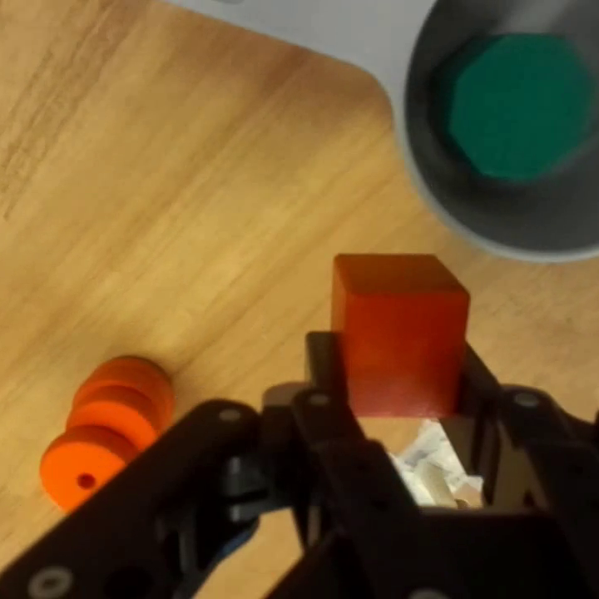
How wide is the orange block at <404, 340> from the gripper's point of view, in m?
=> roughly 0.029 m
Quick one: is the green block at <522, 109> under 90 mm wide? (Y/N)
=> Y
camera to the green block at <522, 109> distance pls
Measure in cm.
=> The depth is 16.9 cm.
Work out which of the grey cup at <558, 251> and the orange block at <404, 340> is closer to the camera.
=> The orange block, by the look of it.
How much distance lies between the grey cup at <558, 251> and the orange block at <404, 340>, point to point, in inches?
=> Around 2.3 in.
